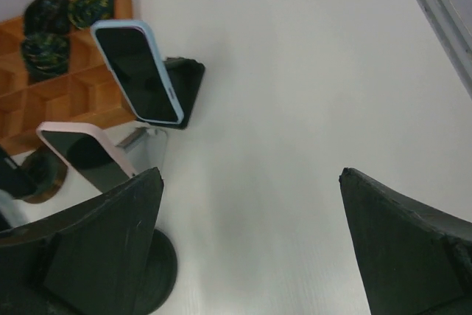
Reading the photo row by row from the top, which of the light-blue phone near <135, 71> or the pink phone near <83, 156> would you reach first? the light-blue phone
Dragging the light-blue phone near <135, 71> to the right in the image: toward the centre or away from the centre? toward the centre
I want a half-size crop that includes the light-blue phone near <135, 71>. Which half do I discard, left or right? right
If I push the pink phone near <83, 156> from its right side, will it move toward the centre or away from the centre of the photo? away from the centre
